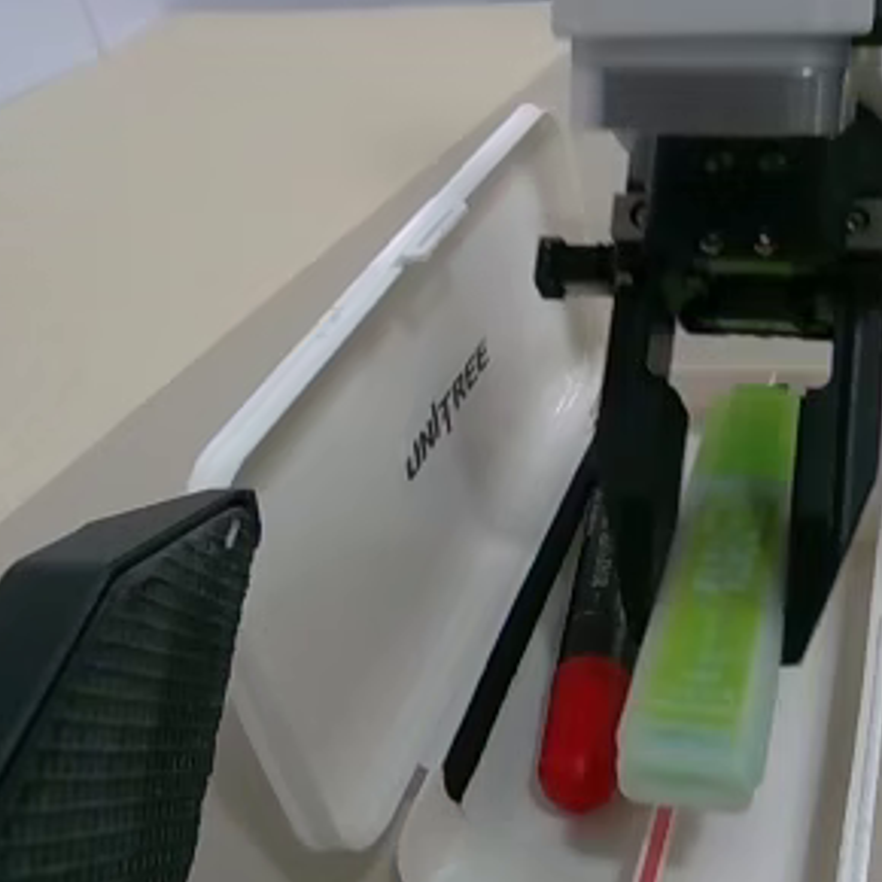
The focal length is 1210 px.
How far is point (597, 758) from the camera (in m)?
0.238
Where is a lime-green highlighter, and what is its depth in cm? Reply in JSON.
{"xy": [694, 728], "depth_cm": 20.5}
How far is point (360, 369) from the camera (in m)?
0.239
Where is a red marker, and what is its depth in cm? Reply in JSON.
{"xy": [594, 661], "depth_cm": 25.4}
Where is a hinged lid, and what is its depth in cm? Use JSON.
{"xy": [412, 448], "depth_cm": 26.8}
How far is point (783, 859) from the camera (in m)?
0.222
